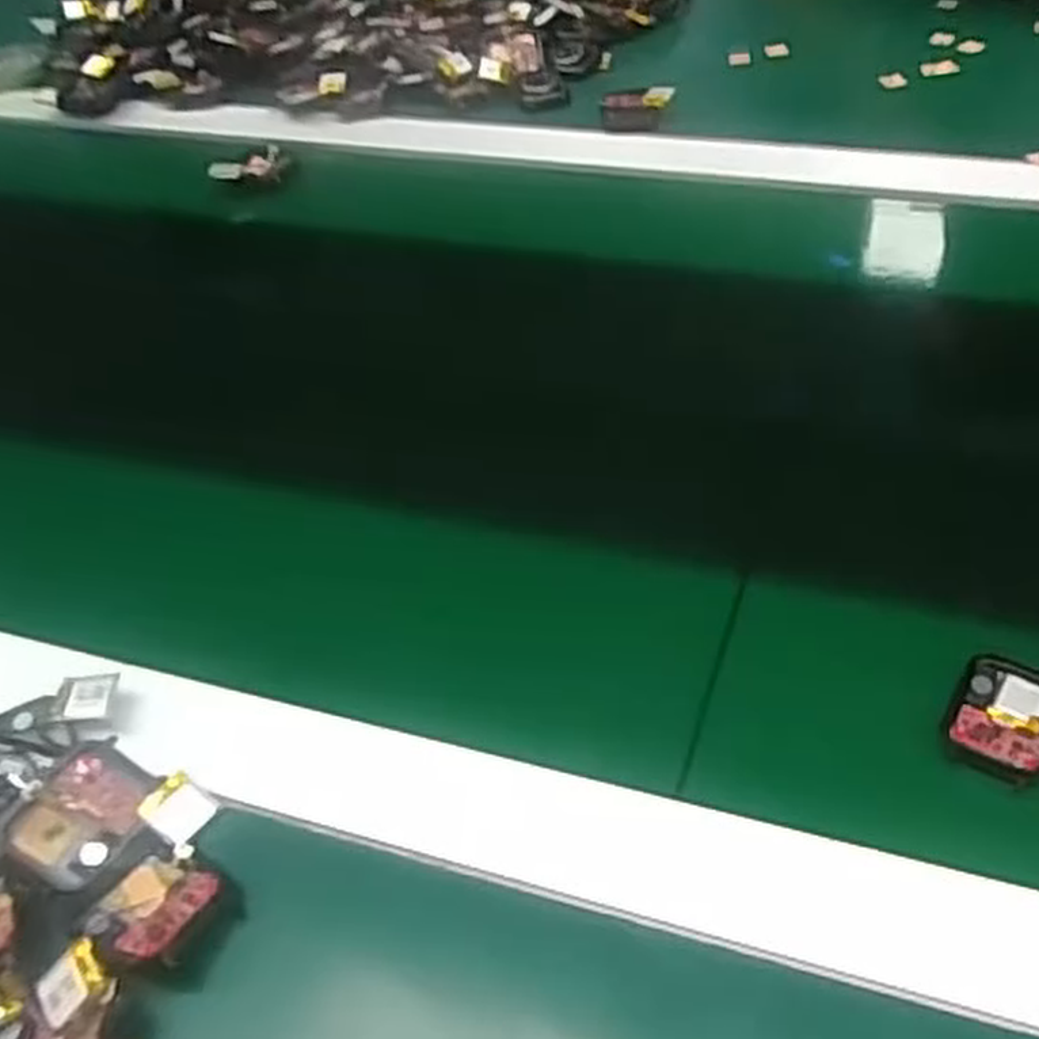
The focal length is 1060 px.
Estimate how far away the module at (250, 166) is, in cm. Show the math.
Edge pixels: (211, 180), (287, 156)
True size ~ 5.2 cm
Size in pixels = sqrt((287 - 211)**2 + (180 - 156)**2) = 80 px
Distance from the camera = focal length * true size / size in pixels = 1060 * 5.2 / 80 = 68.9 cm
